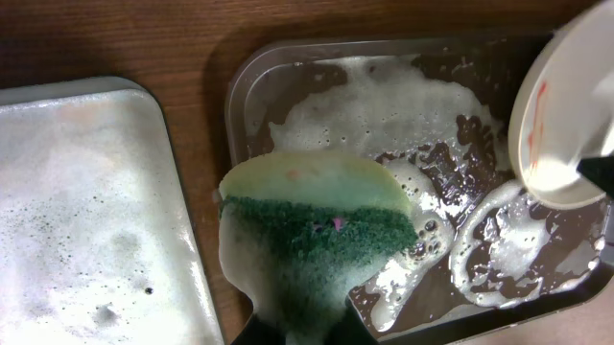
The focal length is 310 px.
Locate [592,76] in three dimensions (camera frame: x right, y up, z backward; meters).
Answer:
(0.259, 0.088, -0.280)

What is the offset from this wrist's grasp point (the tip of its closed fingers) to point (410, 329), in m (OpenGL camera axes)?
(0.106, -0.127, -0.223)

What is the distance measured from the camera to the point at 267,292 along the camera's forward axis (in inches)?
2.79

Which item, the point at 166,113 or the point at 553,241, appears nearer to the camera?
the point at 166,113

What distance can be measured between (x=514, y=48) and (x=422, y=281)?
0.741 ft

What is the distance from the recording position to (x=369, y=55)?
0.232m

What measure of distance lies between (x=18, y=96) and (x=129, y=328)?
179mm

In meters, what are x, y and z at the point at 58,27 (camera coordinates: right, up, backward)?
(-0.148, 0.087, -0.183)

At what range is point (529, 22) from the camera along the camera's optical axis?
0.859 feet

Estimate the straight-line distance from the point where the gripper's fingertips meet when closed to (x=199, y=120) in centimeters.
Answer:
15.9

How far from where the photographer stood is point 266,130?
228 millimetres

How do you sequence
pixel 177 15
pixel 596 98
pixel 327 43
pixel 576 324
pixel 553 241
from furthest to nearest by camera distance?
pixel 576 324 → pixel 553 241 → pixel 596 98 → pixel 327 43 → pixel 177 15

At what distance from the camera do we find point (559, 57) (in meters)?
0.256

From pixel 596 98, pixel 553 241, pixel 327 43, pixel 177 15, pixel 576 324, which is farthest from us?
pixel 576 324

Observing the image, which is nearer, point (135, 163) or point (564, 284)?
point (135, 163)

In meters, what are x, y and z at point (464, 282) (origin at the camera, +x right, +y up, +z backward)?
(0.162, -0.113, -0.320)

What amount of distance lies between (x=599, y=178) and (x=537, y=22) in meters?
0.152

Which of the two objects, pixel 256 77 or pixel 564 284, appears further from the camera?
pixel 564 284

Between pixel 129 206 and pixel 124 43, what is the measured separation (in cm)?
10.8

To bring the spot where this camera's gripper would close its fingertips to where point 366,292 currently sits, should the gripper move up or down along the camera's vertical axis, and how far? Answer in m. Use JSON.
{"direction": "down", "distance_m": 0.079}

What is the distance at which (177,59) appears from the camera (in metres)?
0.203

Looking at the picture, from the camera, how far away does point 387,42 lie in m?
0.230

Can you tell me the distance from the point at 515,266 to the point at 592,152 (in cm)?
13.7

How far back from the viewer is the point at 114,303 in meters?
0.232

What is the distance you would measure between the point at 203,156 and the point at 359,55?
0.136 meters

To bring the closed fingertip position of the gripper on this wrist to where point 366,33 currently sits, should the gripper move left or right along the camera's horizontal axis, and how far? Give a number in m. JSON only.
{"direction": "right", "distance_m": 0.044}

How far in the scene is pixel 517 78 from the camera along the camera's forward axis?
0.270 metres
